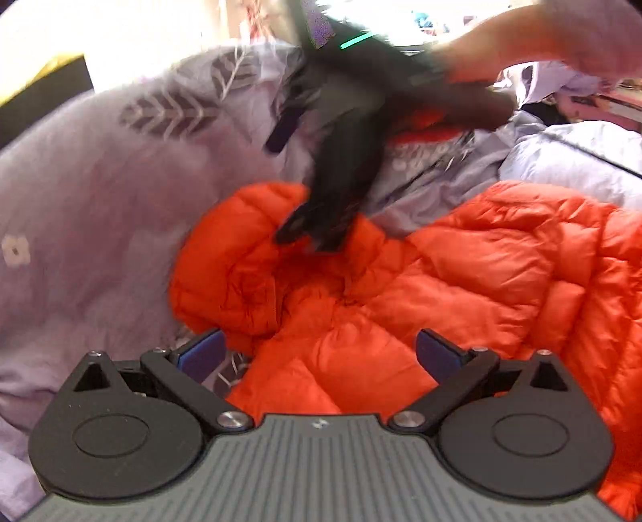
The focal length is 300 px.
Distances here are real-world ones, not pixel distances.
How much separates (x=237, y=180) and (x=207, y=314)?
16.2 cm

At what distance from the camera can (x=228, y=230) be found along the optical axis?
27.0 cm

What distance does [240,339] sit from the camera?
29.0 cm

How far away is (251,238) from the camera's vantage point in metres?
0.275

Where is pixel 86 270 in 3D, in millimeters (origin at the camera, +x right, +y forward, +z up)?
(-234, 229, 0)

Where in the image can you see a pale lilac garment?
[570, 161]

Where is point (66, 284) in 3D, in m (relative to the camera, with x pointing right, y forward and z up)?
(-0.253, 0.215, -0.014)

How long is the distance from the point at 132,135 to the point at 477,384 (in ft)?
1.061

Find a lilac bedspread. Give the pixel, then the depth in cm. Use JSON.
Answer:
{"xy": [100, 201], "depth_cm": 22.1}

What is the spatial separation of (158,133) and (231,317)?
203 millimetres

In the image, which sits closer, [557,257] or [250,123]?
[557,257]

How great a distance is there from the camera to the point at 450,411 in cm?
6.5

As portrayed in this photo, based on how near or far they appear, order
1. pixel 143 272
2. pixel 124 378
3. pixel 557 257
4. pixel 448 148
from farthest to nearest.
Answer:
pixel 448 148, pixel 143 272, pixel 557 257, pixel 124 378

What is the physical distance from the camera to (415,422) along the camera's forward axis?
0.061 meters

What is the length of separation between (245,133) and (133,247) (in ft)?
0.607

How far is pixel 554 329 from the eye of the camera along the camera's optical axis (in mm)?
167

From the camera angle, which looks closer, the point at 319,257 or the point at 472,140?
the point at 319,257

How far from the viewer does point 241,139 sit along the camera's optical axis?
32.6 cm

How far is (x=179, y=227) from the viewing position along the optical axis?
0.295m

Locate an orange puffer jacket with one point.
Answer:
[462,281]
